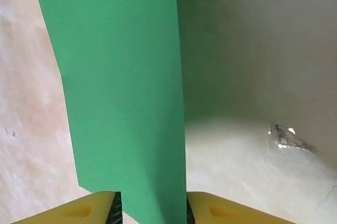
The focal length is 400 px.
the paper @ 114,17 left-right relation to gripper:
Left.
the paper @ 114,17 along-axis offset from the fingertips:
5.0 cm.
